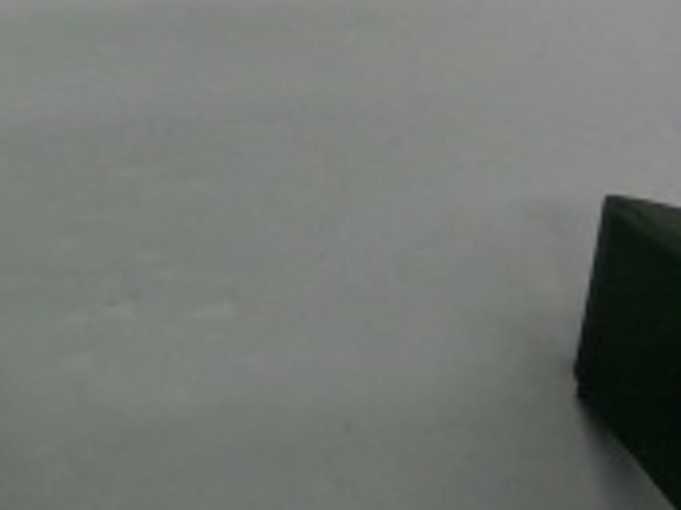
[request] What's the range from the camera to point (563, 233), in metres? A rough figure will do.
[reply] roughly 0.12 metres
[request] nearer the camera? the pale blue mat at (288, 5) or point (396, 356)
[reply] point (396, 356)
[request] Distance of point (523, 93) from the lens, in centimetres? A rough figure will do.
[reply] roughly 13 centimetres
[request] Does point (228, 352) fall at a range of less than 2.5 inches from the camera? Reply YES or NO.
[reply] NO
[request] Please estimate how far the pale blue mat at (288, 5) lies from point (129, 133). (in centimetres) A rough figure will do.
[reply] roughly 3 centimetres
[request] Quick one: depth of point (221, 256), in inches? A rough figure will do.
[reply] roughly 4 inches
